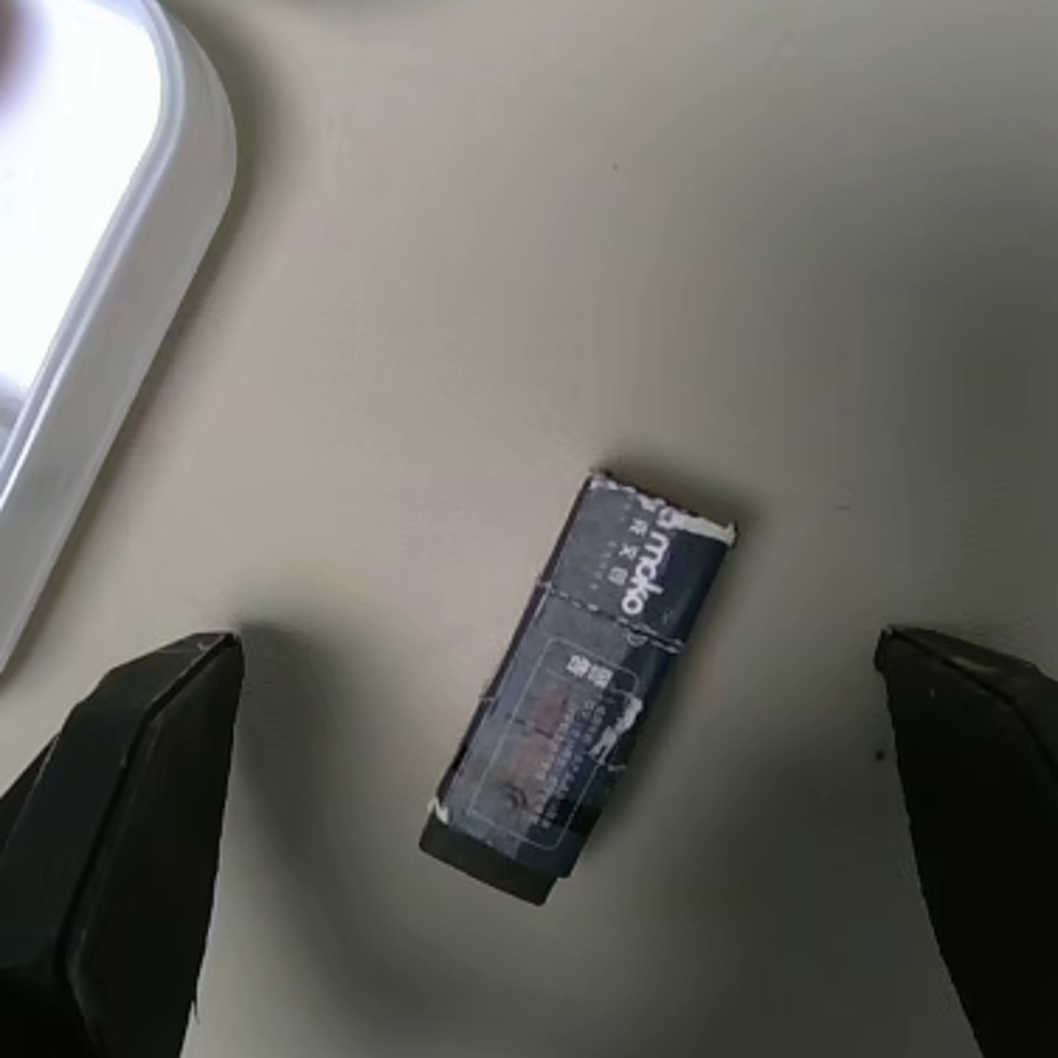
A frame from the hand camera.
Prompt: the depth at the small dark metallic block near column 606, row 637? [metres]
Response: 0.11

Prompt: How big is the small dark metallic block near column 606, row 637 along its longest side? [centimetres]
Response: 4

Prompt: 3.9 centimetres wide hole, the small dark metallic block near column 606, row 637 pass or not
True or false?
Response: true

